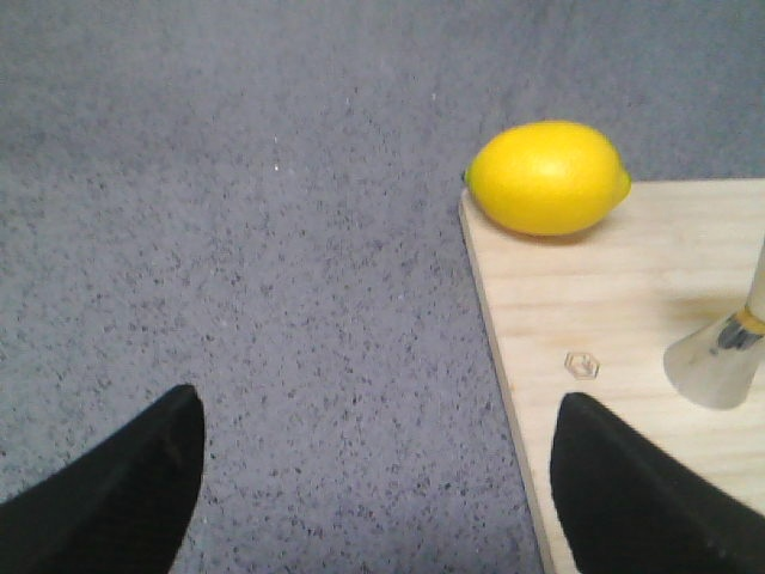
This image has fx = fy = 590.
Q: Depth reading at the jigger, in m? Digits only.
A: 0.285
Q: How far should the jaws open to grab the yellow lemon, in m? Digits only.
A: 0.076
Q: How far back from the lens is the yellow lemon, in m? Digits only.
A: 0.315
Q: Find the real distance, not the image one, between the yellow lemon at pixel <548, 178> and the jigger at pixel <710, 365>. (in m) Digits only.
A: 0.120
